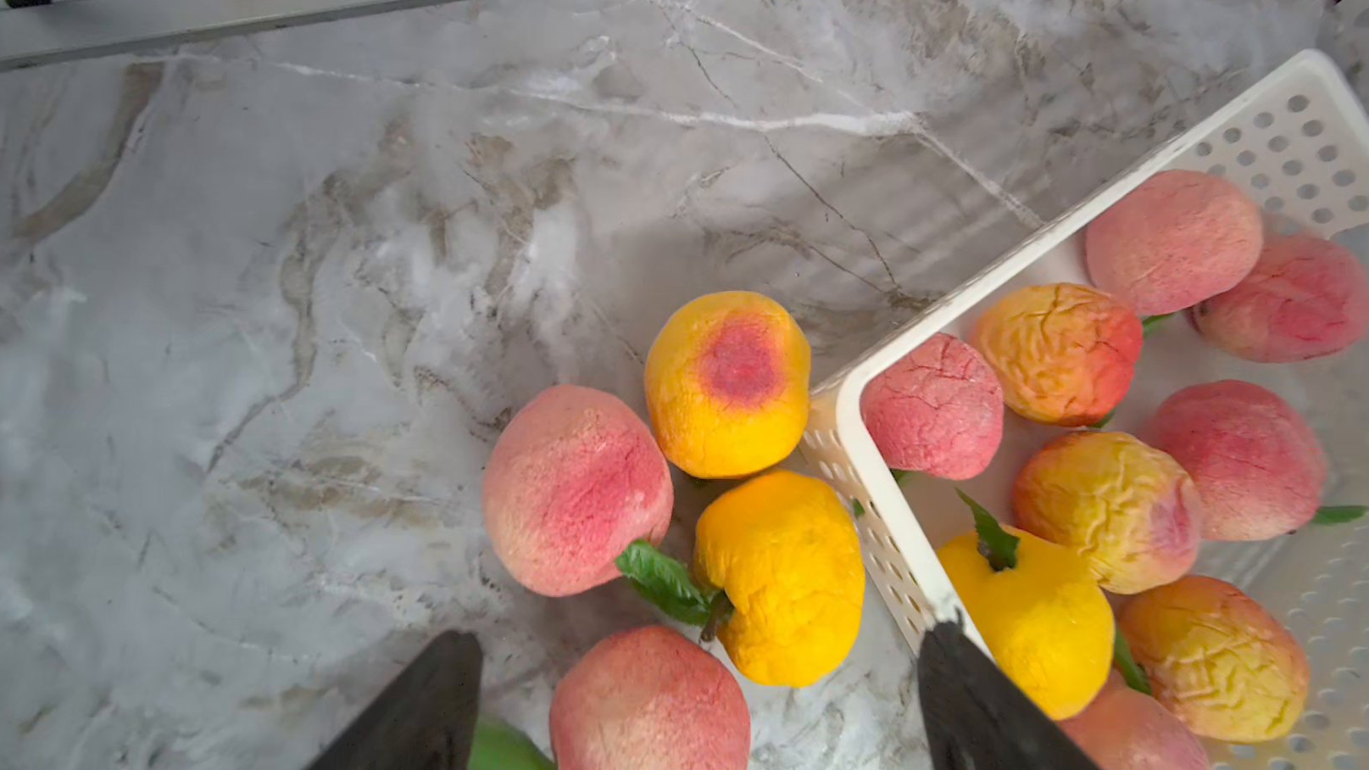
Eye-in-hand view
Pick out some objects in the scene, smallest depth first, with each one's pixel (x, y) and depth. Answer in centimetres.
- pink peach: [575, 477], 18.5 cm
- yellow orange fruit: [781, 545], 20.3 cm
- yellow orange fruit: [726, 377], 20.7 cm
- yellow orange fruit: [1045, 620], 21.6 cm
- pink peach: [937, 410], 23.2 cm
- yellow orange fruit: [1118, 501], 24.1 cm
- yellow orange fruit: [1210, 655], 25.0 cm
- pink peach: [1064, 354], 26.1 cm
- pink peach: [1259, 471], 26.2 cm
- pink peach: [1181, 239], 29.2 cm

